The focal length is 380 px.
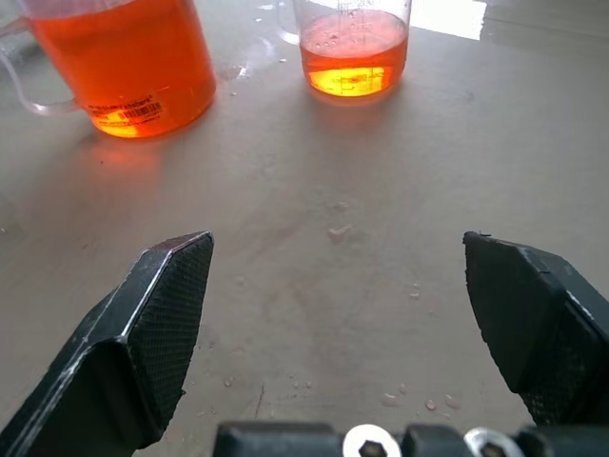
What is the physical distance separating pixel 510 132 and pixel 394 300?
0.394 ft

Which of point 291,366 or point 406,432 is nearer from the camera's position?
point 406,432

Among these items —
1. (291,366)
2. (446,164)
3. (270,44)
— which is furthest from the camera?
(270,44)

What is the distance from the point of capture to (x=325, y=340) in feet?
0.464

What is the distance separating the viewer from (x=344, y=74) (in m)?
0.227

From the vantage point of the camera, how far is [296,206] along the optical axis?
0.184m

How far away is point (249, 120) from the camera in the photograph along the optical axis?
236 millimetres

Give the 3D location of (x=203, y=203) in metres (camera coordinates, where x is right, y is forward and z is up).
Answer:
(-0.048, 0.193, 0.013)

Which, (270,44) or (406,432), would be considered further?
(270,44)

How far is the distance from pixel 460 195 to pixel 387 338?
0.260ft

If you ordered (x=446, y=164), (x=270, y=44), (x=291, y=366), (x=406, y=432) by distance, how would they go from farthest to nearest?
(x=270, y=44)
(x=446, y=164)
(x=291, y=366)
(x=406, y=432)

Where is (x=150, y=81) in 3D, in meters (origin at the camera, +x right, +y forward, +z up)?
(-0.083, 0.211, 0.083)

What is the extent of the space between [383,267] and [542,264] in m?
0.087

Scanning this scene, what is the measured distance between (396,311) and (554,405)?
0.261ft

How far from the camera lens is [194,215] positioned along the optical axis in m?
0.188

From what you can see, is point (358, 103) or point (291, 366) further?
point (358, 103)

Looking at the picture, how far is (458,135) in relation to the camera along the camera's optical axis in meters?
0.202

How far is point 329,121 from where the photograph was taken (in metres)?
0.225

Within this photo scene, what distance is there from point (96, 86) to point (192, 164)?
2.65 inches

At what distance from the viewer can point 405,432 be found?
0.061m

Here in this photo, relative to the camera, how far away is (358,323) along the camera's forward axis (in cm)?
14.4

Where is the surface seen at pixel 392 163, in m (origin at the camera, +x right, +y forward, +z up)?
(0.049, 0.195, 0.034)

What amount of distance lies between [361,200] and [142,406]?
0.139 meters
